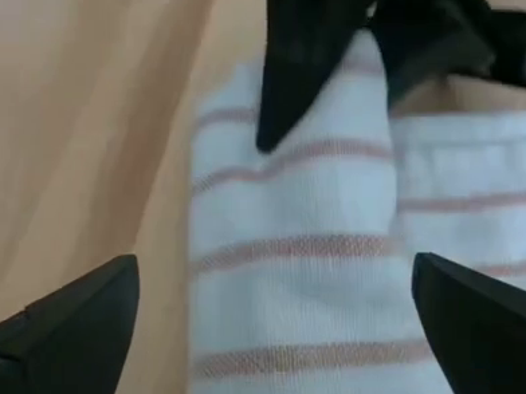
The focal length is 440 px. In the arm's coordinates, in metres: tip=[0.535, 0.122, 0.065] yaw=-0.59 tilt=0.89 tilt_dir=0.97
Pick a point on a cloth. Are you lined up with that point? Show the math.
Cloth: at (518, 192)
Going straight down, the gripper lands at: (262, 331)
Error right in the image ≈ 0.117 m
Error up in the image ≈ 0.062 m
Image right, in the arm's axes = (cos(yaw), sin(yaw)) = (cos(-0.59), sin(-0.59)) = (0.831, -0.556)
Image up, in the arm's axes = (-sin(yaw), cos(yaw)) = (0.556, 0.831)
Move = error right × image right + error up × image up = 0.117 × (0.831, -0.556) + 0.062 × (0.556, 0.831) = (0.132, -0.014) m
Goal = tip + move = (0.535, 0.122) + (0.132, -0.014) = (0.667, 0.108) m
Length of the move = √(0.132² + (-0.014)²) = 0.133 m
Lined up (within 0.02 m)? 0.133 ≥ 0.02, so no
